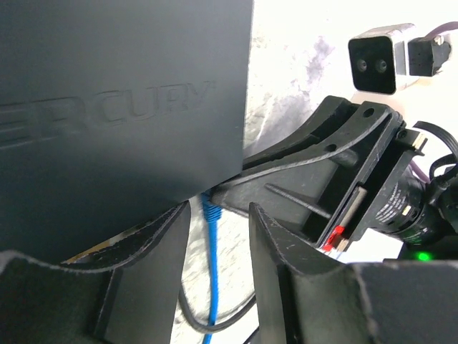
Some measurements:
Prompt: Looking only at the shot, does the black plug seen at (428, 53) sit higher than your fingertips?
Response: Yes.

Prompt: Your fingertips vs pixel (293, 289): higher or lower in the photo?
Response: The fingertips are higher in the photo.

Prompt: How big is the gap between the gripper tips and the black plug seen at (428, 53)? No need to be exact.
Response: The black plug seen at (428, 53) sits 0.16 m from the gripper's fingertips.

